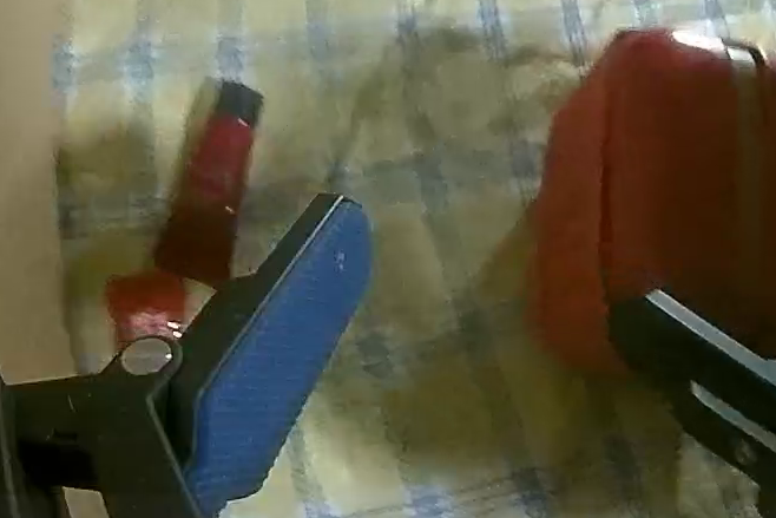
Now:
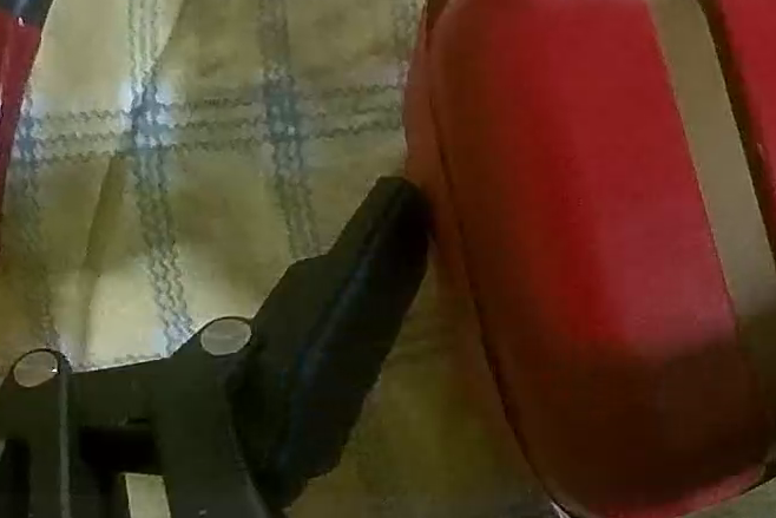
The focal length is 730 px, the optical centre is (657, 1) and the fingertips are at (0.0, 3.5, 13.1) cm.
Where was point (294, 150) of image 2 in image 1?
[441, 197]
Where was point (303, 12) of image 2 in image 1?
[437, 106]
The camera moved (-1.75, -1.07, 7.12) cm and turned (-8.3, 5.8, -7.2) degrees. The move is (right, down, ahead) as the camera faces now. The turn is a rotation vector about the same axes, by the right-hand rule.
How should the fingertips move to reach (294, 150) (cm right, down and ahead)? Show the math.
Match in image 1: (441, 197)
Lens distortion: large, but it has little effect on this depth
Without the rotation = (441, 197) rotated by (8.3, -5.8, 7.2) degrees = (348, 59)
Parallax in y = 59 - 150 = -91 px
Pixels from centre = 59 - 1 = 58 px
Depth = (focal length * move down - pixels from centre * move ahead) / parallax = (730 * (-1.07) - 58 * 7.12) / (-91) = (-781.1 - 412.96) / (-91) = -1194.06 / (-91) = 13.1 cm
Right of the camera ≈ -7.3 cm
Down from the camera ≈ 3.0 cm
From the fingertips = (right, down, depth) - fingertips = (-7.3, 3.0, 13.1) - (0.0, 3.5, 13.1) = (-7.3, -0.5, 0.0) cm
Would closing now pinch that exact spot? no
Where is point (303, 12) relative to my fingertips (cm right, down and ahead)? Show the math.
Match in image 1: (437, 106)
Lens distortion: too large to triangulate
Depth ≈ 13.9 cm
Right of the camera ≈ -7.4 cm
Down from the camera ≈ 0.2 cm
From the fingertips = (right, down, depth) - fingertips = (-7.4, 0.2, 13.9) - (0.0, 3.5, 13.1) = (-7.4, -3.3, 0.8) cm
Would closing now pinch that exact spot? no
